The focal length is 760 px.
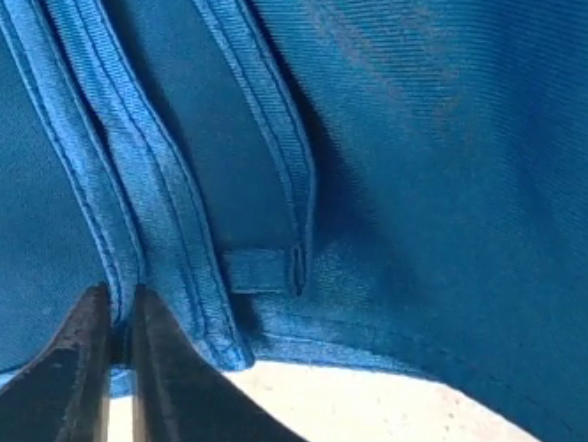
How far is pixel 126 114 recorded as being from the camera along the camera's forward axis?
0.431 feet

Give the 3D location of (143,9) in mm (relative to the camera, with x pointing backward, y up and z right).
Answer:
(-122, 35, -25)

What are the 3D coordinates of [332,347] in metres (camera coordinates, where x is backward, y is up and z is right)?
(-0.143, -0.023, 0.006)

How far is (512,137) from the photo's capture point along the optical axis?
0.318 ft

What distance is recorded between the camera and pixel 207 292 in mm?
145

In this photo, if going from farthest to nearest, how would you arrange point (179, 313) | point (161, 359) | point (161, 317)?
point (179, 313) > point (161, 317) > point (161, 359)

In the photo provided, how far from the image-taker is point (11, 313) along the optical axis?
166 millimetres

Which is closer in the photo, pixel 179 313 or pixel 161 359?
pixel 161 359

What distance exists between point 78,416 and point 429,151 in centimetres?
5.7

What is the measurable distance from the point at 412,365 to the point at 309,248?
25mm

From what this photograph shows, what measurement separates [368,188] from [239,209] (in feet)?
0.088

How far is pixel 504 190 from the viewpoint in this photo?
4.01 inches

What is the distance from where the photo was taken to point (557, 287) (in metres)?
0.103

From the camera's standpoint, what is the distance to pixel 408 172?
11.2 centimetres

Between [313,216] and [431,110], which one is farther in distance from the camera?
[313,216]

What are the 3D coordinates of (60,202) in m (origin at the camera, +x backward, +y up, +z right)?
(-0.144, 0.004, -0.045)

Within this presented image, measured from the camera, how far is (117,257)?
143 millimetres

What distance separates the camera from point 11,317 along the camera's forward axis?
16.7 cm

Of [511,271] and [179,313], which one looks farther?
[179,313]

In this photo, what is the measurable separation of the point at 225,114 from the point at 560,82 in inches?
2.16

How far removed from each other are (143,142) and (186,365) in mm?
48

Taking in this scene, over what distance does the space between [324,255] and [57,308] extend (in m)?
0.063

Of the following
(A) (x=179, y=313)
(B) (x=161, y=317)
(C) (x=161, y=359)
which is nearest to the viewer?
(C) (x=161, y=359)
